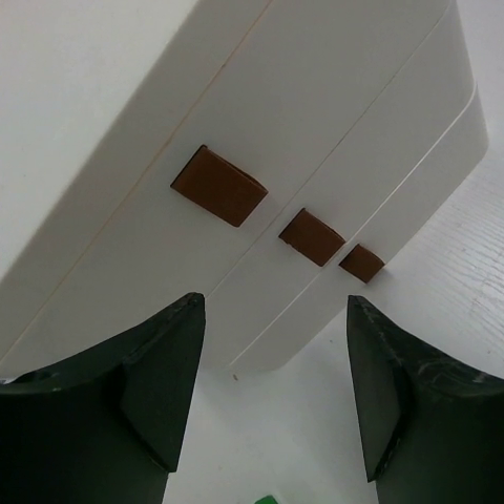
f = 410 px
Prompt: From this vantage point, how far off is the drawer at pixel <313, 63>?
a) 50 centimeters b) 28 centimeters c) 89 centimeters d) 16 centimeters
Response: d)

Prompt: Does the drawer at pixel <313, 63> lie left or right of the jaws?
a) right b) left
Response: a)

